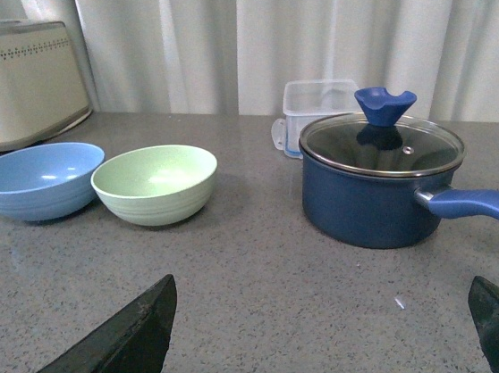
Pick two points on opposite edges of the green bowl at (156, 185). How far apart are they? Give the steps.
True size ≈ 12.6 cm
Edge pixels: (92, 185), (214, 185)
Apparent size = 214 - 92 = 122 px
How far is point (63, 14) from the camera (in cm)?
66.4
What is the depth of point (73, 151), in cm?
46.4
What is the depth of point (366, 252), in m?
0.354
